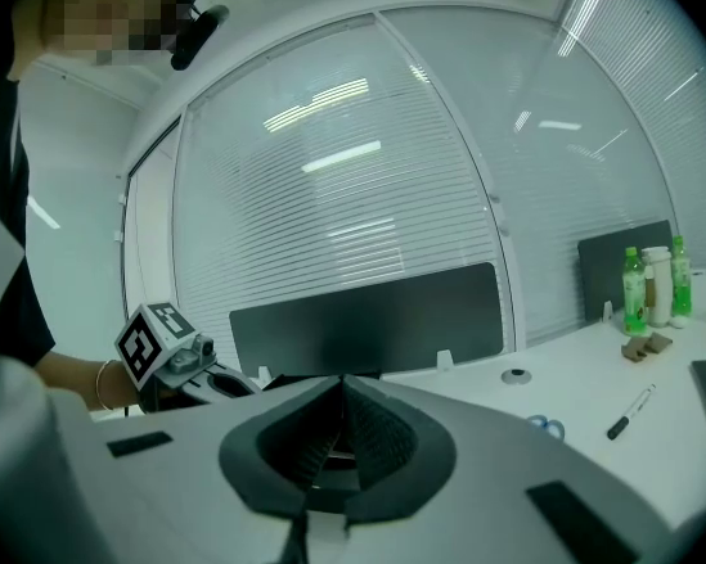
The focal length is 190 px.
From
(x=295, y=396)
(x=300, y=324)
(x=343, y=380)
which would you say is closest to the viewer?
(x=295, y=396)

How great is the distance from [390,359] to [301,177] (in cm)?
60.3

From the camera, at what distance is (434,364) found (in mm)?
456

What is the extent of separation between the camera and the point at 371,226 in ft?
1.715

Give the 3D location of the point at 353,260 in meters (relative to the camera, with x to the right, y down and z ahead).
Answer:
(0.000, -0.060, 0.532)

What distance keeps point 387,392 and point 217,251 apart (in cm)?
78.2

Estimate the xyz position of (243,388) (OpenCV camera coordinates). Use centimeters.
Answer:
(-13.3, 13.2, 20.0)

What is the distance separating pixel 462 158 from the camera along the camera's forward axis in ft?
1.528

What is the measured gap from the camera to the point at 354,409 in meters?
0.095

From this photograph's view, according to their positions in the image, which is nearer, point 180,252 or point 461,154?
point 461,154

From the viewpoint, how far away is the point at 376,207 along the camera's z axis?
52.0cm

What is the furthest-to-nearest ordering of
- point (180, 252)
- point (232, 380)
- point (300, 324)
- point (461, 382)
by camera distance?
point (180, 252) → point (300, 324) → point (461, 382) → point (232, 380)

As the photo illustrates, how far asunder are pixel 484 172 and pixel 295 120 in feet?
2.181

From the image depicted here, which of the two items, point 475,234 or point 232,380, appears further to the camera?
point 475,234

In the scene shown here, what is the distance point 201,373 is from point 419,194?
1.940 ft

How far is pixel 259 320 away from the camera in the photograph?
557mm

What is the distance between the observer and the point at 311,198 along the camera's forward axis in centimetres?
56.0

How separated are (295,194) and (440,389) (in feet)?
2.189

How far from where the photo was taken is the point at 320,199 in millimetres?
555

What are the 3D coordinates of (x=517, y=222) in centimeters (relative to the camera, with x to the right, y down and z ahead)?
(45.2, -16.2, 43.4)

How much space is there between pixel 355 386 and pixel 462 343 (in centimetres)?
44.8

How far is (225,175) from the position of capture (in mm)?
642
